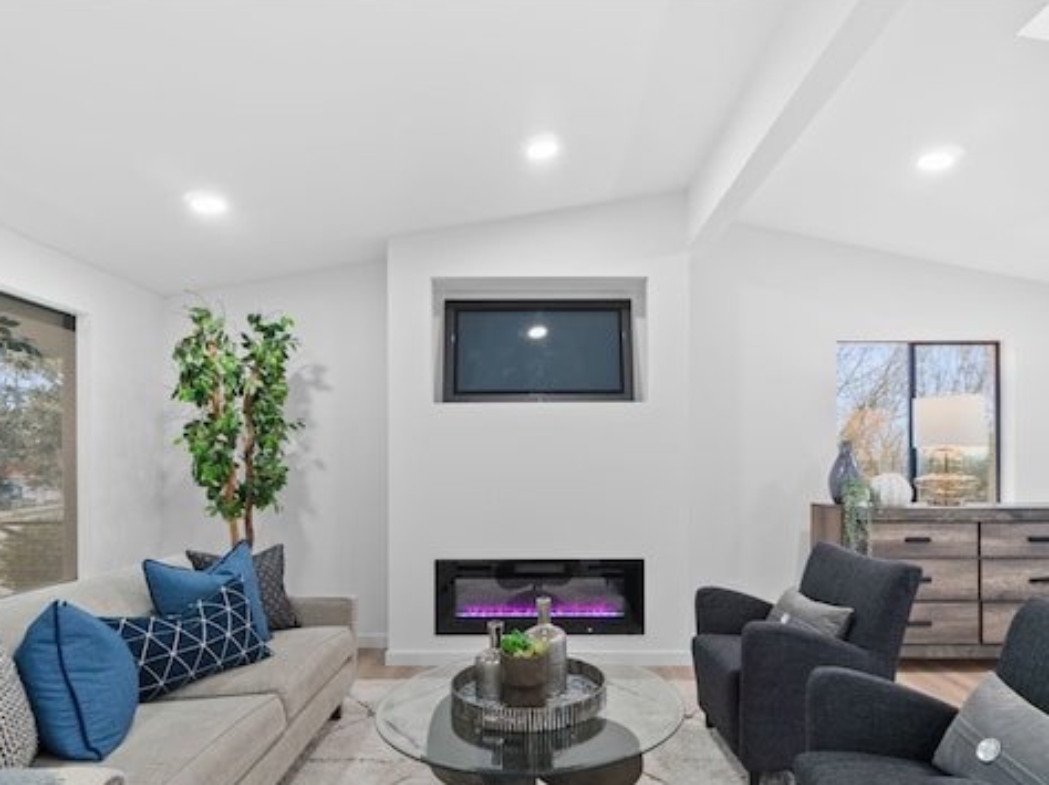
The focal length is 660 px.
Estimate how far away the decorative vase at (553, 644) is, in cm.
219.3
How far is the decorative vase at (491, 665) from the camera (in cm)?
217.2
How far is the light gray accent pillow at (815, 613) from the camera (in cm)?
263.7
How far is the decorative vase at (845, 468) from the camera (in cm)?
399.2
